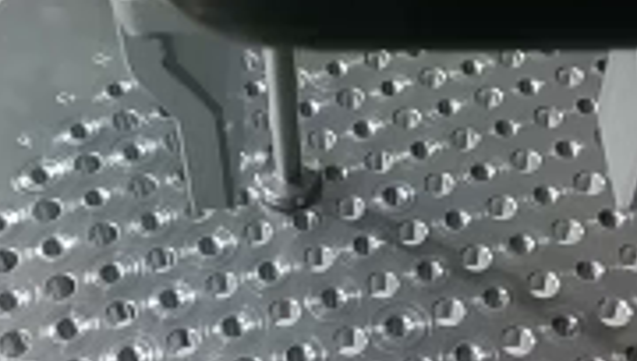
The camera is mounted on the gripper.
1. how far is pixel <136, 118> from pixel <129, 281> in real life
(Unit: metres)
0.063 metres
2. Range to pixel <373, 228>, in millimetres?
314 millimetres
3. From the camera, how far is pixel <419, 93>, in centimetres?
34.8 centimetres
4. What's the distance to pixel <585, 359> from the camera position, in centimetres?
28.6 centimetres
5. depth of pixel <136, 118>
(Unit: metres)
0.345 metres
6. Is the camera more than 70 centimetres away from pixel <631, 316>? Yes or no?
no
